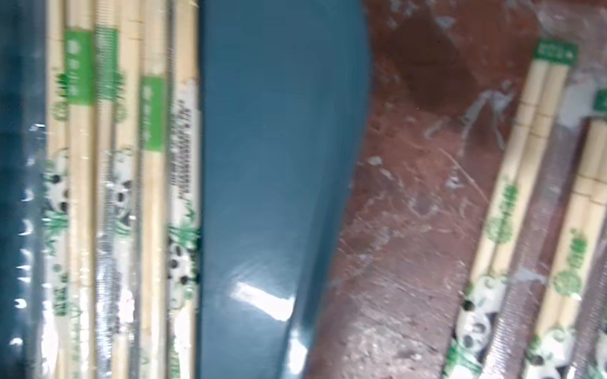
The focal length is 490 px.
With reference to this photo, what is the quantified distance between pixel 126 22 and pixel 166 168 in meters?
0.054

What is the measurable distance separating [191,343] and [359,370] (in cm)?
6.9

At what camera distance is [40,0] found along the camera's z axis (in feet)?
0.628

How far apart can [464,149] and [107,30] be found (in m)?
0.139

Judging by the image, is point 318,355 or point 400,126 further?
point 318,355

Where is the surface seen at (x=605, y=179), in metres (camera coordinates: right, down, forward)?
(0.092, -0.003, 0.151)

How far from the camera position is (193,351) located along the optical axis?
0.206m

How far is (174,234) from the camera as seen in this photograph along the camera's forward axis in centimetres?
19.6

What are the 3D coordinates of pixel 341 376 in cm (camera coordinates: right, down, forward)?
(1.4, 6.7, 19.6)

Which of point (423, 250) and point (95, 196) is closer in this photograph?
point (423, 250)

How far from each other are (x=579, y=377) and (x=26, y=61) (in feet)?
0.774

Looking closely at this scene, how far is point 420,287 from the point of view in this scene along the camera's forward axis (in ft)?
0.588

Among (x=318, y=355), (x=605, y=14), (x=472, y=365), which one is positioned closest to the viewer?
(x=605, y=14)

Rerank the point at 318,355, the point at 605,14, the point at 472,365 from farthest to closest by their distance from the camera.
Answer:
the point at 318,355
the point at 472,365
the point at 605,14

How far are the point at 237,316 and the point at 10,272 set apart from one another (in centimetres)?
11.0

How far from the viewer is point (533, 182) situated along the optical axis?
0.158m

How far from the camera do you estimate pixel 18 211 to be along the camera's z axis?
0.723ft

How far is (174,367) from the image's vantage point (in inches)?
8.23

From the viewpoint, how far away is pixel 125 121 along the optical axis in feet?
0.626

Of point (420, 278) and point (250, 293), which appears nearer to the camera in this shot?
point (420, 278)

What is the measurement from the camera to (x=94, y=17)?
186mm

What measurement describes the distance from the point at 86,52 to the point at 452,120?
140 millimetres

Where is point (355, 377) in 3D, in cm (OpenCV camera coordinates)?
(2.0, 6.7, 19.4)
